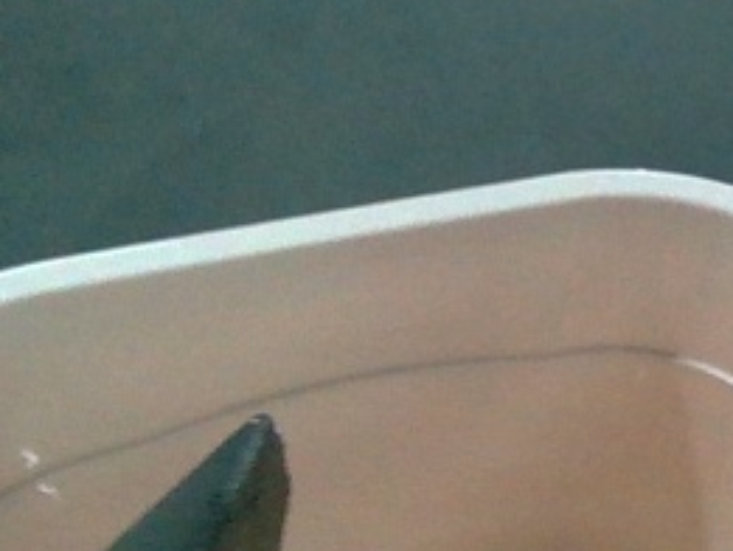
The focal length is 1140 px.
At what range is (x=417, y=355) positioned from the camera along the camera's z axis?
28.4cm

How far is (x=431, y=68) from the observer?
0.67m

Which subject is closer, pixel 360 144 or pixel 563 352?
pixel 563 352

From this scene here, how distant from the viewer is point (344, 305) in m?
0.27

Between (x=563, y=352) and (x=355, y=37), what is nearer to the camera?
(x=563, y=352)

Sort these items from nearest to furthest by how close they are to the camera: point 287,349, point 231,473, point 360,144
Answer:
point 231,473, point 287,349, point 360,144

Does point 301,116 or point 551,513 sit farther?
point 301,116

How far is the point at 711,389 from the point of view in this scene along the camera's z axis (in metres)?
0.29

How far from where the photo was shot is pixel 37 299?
259 millimetres

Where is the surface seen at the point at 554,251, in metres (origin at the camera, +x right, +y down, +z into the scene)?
(0.046, -0.006, 0.276)

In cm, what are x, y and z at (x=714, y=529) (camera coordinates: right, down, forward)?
(9.7, 7.2, 31.0)

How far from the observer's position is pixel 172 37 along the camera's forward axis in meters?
0.73

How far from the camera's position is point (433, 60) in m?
0.68

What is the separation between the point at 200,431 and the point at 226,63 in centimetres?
44.6

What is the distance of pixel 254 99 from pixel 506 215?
40.8 centimetres

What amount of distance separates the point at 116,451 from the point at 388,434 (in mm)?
64

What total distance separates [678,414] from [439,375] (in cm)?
6.8

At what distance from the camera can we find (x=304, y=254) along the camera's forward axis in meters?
0.27

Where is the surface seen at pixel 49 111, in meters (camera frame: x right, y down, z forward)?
(-0.171, -0.091, 0.659)

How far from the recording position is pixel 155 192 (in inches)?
22.90

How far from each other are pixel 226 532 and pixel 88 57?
65.9 centimetres

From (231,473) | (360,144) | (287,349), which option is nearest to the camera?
(231,473)

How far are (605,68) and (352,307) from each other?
0.43 metres
